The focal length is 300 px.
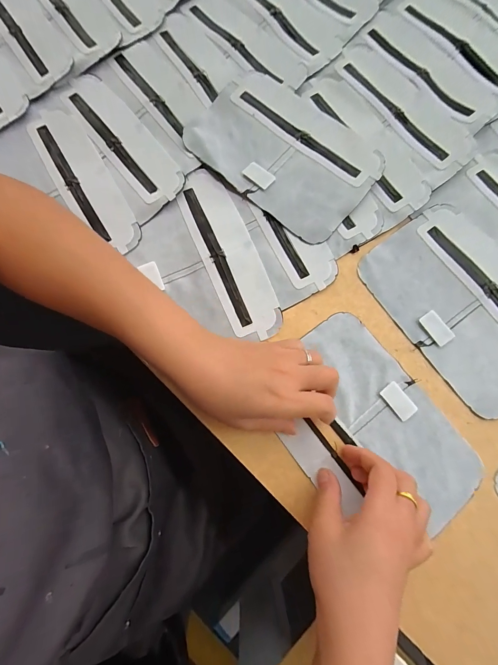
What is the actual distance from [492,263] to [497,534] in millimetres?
247

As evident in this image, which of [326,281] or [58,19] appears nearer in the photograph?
[326,281]

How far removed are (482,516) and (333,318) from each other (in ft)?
0.692

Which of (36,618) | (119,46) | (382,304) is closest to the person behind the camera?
(36,618)

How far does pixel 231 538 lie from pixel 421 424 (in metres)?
0.374

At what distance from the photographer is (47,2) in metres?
0.351

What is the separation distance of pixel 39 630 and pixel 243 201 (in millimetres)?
358

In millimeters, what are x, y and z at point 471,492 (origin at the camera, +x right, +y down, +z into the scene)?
(193, 139, 259)

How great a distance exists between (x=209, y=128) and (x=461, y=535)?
1.495ft

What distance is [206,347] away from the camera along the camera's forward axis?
0.733ft

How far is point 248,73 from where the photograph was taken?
1.083 ft

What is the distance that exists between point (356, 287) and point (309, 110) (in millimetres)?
203

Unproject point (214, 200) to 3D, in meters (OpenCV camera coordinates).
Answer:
(-0.036, -0.137, 0.309)

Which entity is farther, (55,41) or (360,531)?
(55,41)

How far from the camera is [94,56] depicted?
33.1 centimetres

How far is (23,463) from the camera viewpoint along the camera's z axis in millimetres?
185

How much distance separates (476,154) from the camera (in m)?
0.313

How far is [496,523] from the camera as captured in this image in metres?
0.255

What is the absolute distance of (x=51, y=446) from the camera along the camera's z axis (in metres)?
0.211

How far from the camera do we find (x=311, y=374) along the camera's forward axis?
0.771 ft

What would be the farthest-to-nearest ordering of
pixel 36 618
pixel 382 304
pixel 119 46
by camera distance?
pixel 119 46 > pixel 382 304 > pixel 36 618

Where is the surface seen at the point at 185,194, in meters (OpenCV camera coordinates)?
(-0.067, -0.144, 0.311)

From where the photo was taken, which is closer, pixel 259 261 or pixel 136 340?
pixel 136 340
